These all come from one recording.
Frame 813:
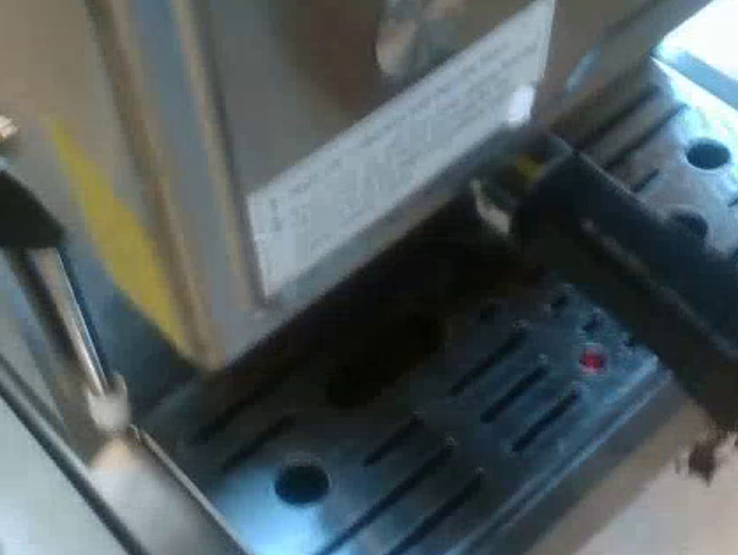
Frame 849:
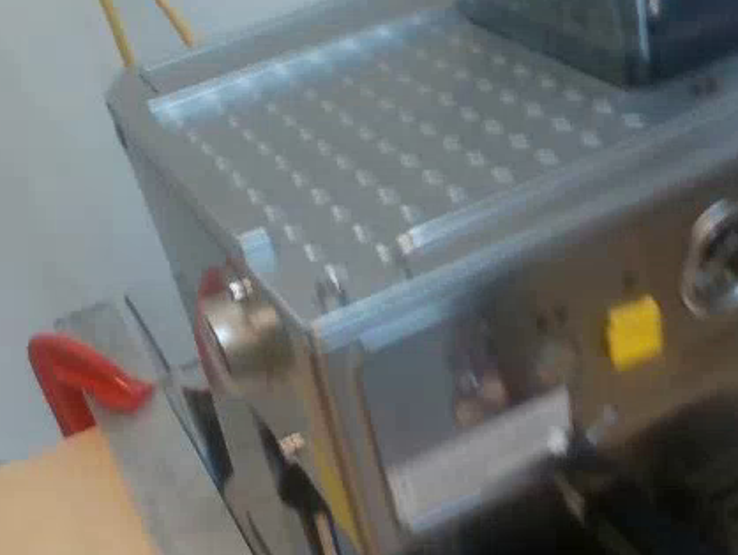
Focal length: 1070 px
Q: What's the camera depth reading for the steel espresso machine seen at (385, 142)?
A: The scene depth at the steel espresso machine seen at (385, 142) is 0.412 meters.
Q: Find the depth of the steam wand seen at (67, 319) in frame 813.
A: The steam wand seen at (67, 319) in frame 813 sits 0.315 meters from the camera.
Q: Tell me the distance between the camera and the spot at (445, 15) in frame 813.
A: The spot at (445, 15) in frame 813 sits 0.172 meters from the camera.
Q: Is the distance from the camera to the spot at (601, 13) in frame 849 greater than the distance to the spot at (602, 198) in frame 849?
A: Yes.
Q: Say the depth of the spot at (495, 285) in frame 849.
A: The image puts the spot at (495, 285) in frame 849 at a depth of 0.329 meters.
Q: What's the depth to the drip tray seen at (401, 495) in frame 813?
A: The depth of the drip tray seen at (401, 495) in frame 813 is 0.360 meters.
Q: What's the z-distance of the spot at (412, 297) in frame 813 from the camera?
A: The distance from the camera to the spot at (412, 297) in frame 813 is 0.411 meters.
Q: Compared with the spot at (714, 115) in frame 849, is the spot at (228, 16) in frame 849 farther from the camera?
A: Yes.
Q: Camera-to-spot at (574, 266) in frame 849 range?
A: From where the picture was taken, the spot at (574, 266) in frame 849 is about 0.340 meters away.
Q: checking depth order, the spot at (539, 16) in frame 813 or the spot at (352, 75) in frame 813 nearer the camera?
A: Between the spot at (539, 16) in frame 813 and the spot at (352, 75) in frame 813, the one more in the foreground is the spot at (352, 75) in frame 813.
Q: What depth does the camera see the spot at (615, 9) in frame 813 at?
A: In camera coordinates, the spot at (615, 9) in frame 813 has a depth of 0.210 meters.
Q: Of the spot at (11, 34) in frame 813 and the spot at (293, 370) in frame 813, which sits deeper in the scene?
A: Between the spot at (293, 370) in frame 813 and the spot at (11, 34) in frame 813, the one that lies farther from the camera is the spot at (293, 370) in frame 813.
